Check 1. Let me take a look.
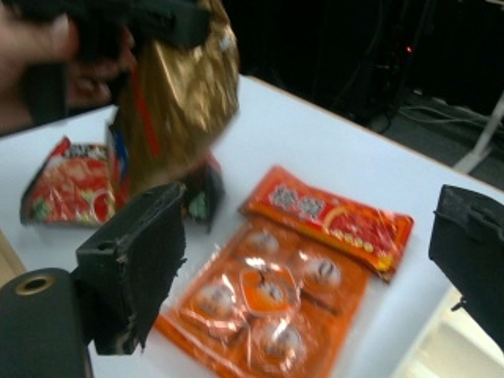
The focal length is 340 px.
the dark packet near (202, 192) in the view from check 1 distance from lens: 40 centimetres
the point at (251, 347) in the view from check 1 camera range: 27 centimetres
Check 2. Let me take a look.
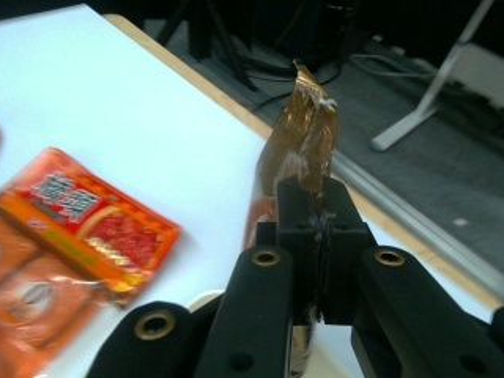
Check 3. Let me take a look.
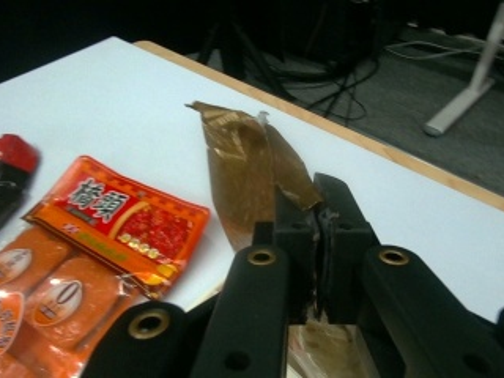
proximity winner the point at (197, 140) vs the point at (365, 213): The point at (365, 213)
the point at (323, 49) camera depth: 153 centimetres
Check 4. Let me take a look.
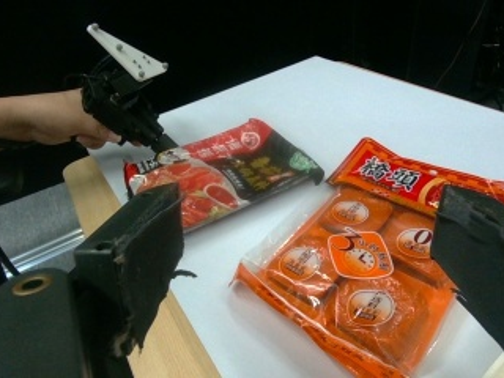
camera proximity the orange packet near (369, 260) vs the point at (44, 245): The orange packet near (369, 260)
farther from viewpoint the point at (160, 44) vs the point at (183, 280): The point at (160, 44)
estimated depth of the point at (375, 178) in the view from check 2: 133 centimetres
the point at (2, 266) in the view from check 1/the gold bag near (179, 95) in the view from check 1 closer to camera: The gold bag near (179, 95) in the view from check 1
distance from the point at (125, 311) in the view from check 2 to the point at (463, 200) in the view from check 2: 138 centimetres
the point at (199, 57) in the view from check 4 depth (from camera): 130 centimetres
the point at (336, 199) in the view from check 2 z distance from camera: 9 centimetres
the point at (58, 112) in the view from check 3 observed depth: 50 centimetres
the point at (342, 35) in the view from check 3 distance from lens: 148 centimetres
